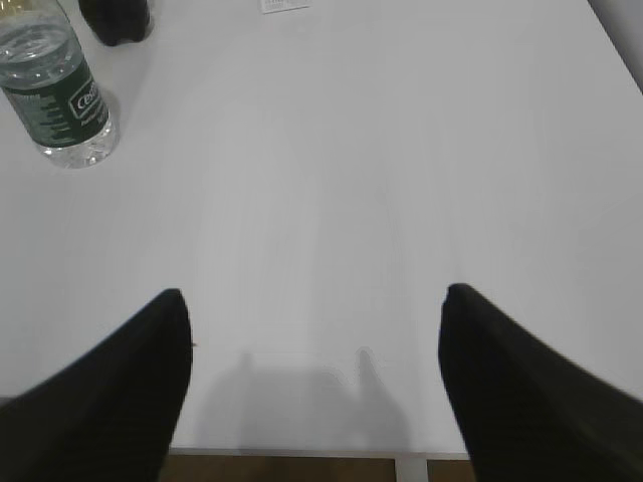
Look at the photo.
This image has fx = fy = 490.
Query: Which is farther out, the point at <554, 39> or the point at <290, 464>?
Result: Farther: the point at <554, 39>
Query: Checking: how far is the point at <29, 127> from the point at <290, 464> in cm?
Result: About 25.5 centimeters apart.
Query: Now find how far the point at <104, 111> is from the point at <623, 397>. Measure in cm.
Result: ~34.0 centimeters
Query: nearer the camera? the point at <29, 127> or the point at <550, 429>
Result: The point at <550, 429> is nearer the lens.
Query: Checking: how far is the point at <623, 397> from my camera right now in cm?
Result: Somewhere near 7.4 centimeters.
